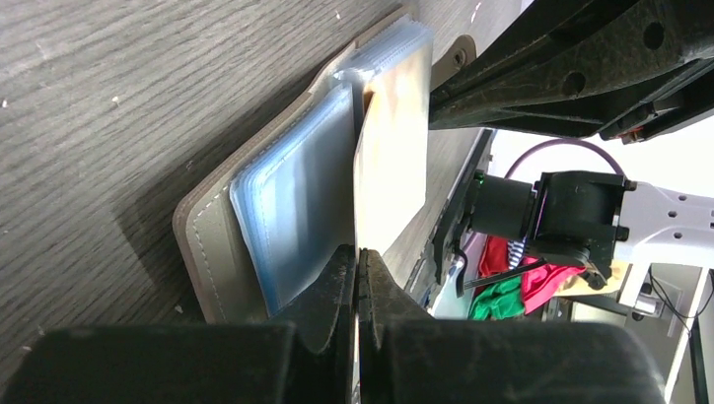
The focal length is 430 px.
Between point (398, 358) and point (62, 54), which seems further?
point (62, 54)

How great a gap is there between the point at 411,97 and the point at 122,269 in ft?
0.423

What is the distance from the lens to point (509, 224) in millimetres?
417

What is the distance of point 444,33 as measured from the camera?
262mm

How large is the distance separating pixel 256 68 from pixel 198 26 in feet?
0.072

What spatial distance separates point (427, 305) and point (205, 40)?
328mm

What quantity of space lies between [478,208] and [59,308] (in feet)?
1.291

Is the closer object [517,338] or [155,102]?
[517,338]

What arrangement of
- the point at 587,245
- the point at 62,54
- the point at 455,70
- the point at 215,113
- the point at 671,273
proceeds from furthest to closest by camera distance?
the point at 671,273, the point at 587,245, the point at 455,70, the point at 215,113, the point at 62,54

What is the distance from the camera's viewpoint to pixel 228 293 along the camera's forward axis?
0.361ft

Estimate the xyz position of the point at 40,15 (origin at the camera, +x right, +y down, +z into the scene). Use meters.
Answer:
(-0.048, -0.029, 0.065)

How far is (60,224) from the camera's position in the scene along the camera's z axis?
0.246 feet

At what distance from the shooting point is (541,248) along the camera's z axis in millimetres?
395

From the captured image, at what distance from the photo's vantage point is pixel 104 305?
8.7cm

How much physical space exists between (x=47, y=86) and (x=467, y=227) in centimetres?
41.1

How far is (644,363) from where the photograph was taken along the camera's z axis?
32 mm

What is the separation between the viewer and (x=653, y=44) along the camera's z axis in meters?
0.121

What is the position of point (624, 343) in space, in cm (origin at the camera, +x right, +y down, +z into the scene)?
(2.1, 1.1, 3.3)

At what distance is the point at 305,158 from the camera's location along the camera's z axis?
12.5 cm

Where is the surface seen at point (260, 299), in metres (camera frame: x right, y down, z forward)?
(-0.028, 0.028, 0.124)

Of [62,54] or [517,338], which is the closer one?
[517,338]

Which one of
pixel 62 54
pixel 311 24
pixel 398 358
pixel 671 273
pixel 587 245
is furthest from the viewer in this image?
pixel 671 273

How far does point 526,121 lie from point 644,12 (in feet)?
0.263
